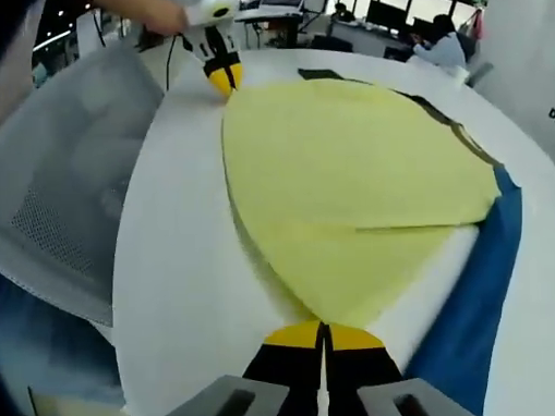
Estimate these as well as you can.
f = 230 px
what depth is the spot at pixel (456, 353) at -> Somewhere near 10.4 cm.
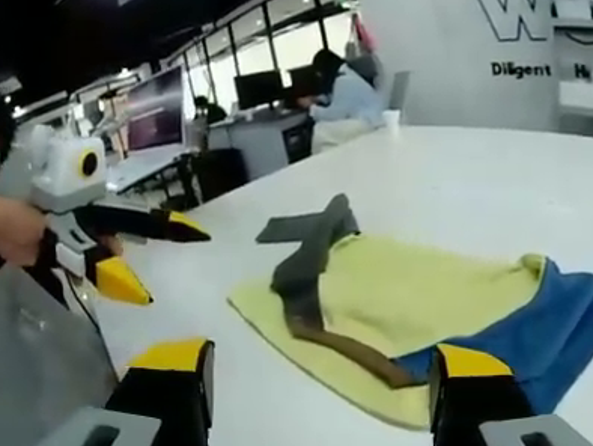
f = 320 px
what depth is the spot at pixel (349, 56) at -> Somewhere near 253.9 cm.
